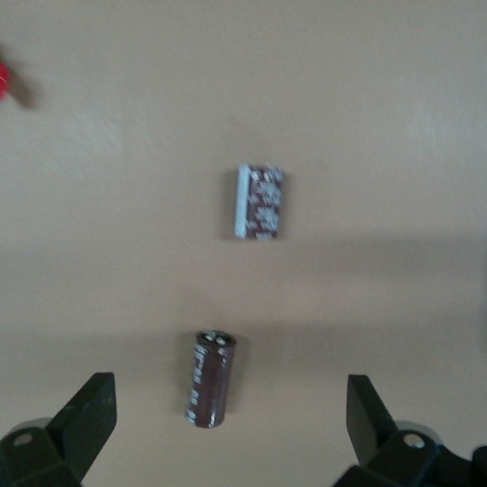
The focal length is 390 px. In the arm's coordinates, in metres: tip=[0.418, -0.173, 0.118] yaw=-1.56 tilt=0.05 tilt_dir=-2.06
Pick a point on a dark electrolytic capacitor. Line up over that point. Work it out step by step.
Dark electrolytic capacitor: at (215, 345)
Going straight down, the gripper lands at: (234, 313)
Gap right in the image ≈ -0.013 m
Gap up in the image ≈ -0.016 m
Image right, in the arm's axes = (cos(yaw), sin(yaw)) = (cos(-1.56), sin(-1.56)) = (0.011, -1.000)
Image up, in the arm's axes = (-sin(yaw), cos(yaw)) = (1.000, 0.011)
Move = gap right × image right + gap up × image up = -0.013 × (0.011, -1.000) + (-0.016) × (1.000, 0.011) = (-0.016, 0.013) m
Target = tip + move = (0.418, -0.173) + (-0.016, 0.013) = (0.402, -0.160) m
Distance to move = √((-0.016)² + 0.013²) = 0.021 m
Lined up already (within 0.02 m)? 0.021 ≥ 0.02, so no
